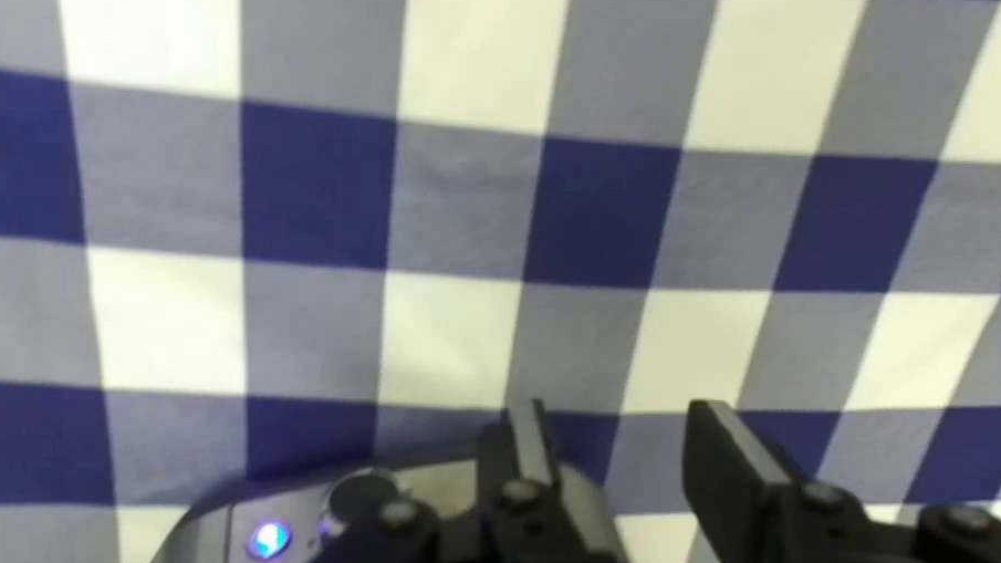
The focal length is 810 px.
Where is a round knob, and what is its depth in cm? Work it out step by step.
Pixel: (351, 494)
Endpoints: (322, 516), (393, 475)
Apparent size = sqrt((393 - 322)^2 + (516 - 475)^2) = 82 px
Actual size ≈ 2.1 cm
Distance = focal length * actual size / apparent size = 810 * 2.1 / 82 = 20.7 cm
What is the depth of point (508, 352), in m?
0.243
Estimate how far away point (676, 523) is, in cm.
28.7
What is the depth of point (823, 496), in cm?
12.8
